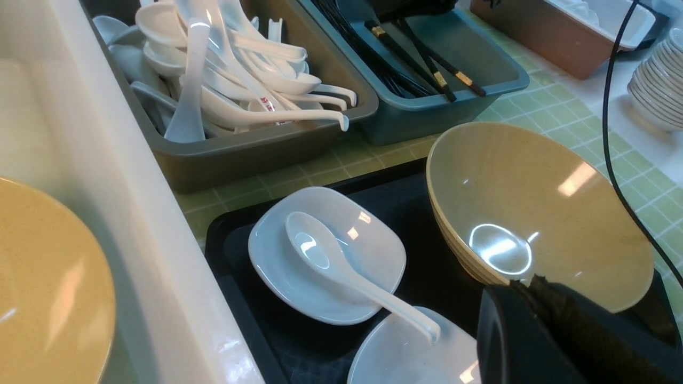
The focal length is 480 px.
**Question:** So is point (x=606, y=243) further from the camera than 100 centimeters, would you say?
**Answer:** No

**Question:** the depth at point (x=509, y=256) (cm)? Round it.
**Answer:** 50 centimeters

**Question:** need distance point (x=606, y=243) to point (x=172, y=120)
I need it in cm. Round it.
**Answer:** 43 centimeters

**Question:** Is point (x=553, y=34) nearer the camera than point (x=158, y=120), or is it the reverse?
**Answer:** Point (x=158, y=120)

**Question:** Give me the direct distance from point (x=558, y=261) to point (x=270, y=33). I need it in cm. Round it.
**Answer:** 40 centimeters

